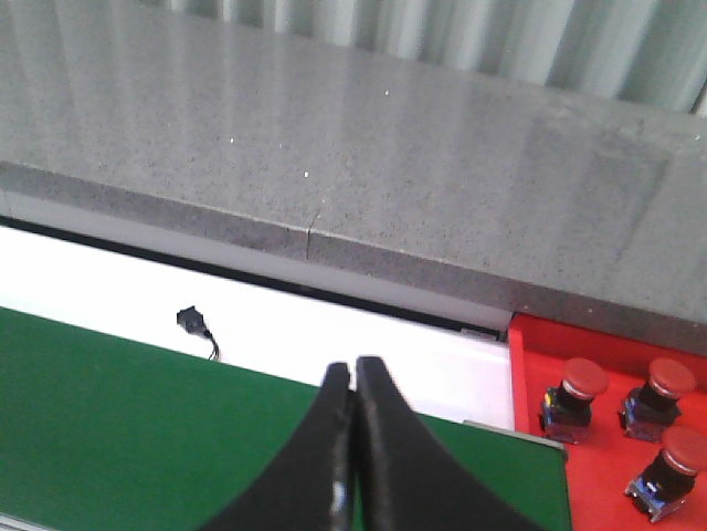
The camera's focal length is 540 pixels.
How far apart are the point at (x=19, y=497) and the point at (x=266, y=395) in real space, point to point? 6 inches.
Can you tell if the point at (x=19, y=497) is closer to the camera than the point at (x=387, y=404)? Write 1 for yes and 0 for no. 0
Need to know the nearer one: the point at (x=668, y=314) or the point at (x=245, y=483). The point at (x=245, y=483).
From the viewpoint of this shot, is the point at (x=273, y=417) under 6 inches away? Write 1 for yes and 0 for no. 0
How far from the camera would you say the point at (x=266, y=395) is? 16 inches.
